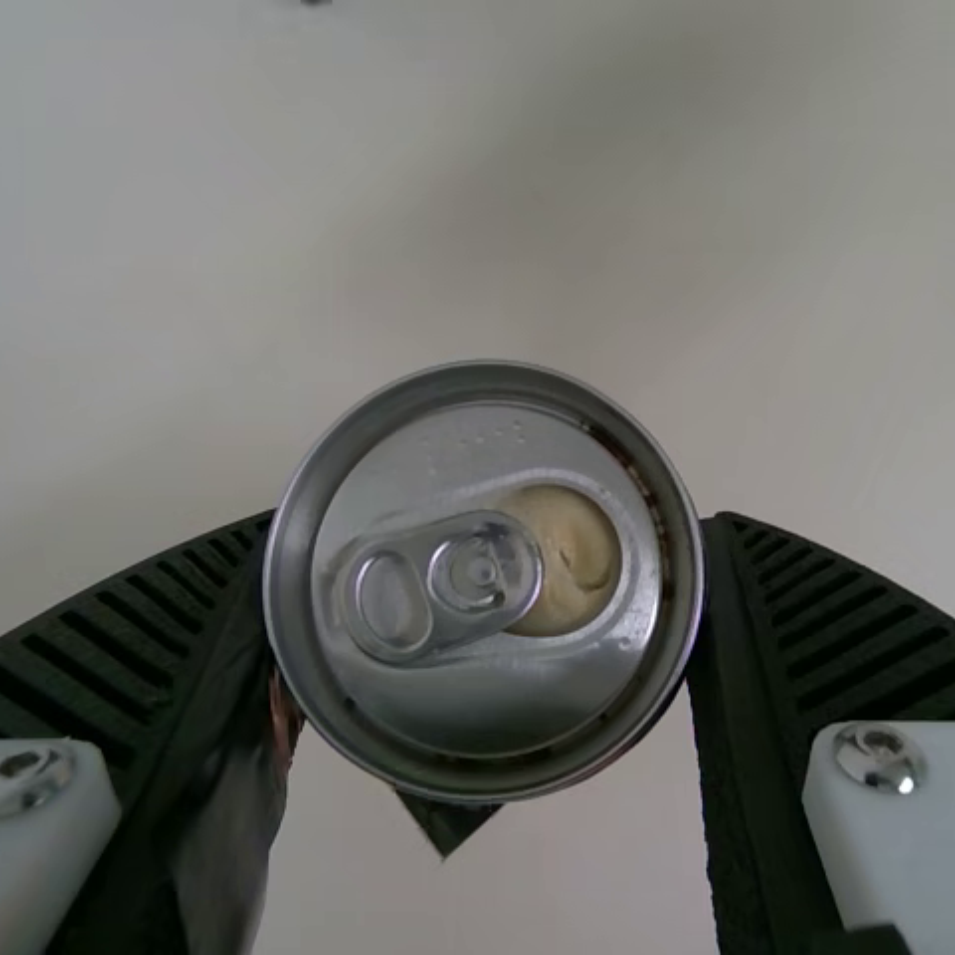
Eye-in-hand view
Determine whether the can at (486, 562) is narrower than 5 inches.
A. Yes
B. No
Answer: A. Yes
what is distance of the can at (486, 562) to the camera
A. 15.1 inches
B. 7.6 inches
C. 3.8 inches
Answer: C. 3.8 inches
